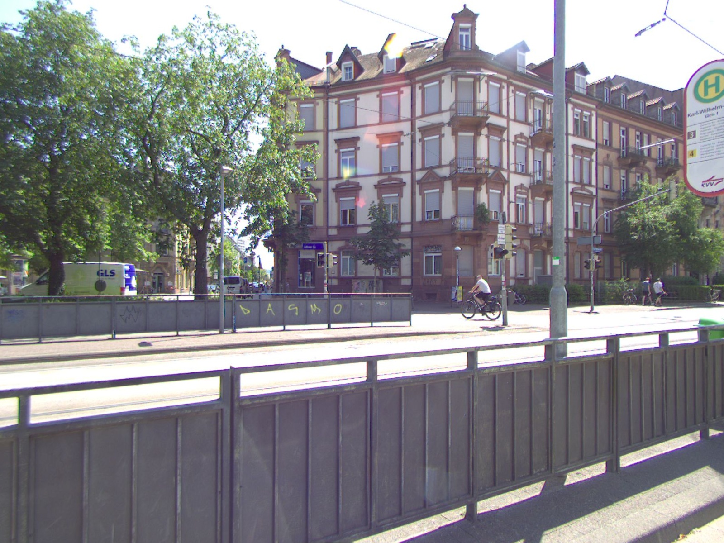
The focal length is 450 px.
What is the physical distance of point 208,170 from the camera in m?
20.8

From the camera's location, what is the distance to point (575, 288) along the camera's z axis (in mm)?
30471

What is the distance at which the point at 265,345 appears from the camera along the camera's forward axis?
31.8 ft

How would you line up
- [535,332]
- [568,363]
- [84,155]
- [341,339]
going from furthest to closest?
[84,155] → [535,332] → [341,339] → [568,363]

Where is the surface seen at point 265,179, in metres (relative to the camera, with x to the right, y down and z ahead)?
(-3.59, -3.29, 16.45)

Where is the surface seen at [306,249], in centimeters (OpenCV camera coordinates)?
(-437, -164, 3447)

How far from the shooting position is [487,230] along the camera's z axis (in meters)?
31.0

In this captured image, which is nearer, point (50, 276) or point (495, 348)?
point (495, 348)

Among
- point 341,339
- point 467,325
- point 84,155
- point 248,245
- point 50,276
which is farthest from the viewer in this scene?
point 248,245

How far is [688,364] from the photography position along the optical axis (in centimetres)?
406

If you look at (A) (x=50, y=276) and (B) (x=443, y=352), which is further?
(A) (x=50, y=276)

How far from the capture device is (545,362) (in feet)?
26.5

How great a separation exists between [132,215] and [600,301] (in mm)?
28128

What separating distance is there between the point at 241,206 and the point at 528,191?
23130mm

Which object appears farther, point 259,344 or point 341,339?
point 341,339

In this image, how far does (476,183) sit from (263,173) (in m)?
18.5

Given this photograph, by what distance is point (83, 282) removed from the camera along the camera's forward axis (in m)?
23.2

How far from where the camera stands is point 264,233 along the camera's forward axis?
35190mm

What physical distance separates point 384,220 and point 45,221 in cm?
2090

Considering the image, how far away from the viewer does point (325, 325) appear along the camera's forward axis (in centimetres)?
1302

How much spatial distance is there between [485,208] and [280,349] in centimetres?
2309

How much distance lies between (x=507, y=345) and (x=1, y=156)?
18578 mm

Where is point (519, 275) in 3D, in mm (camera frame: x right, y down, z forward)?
(11473, 264, 33284)
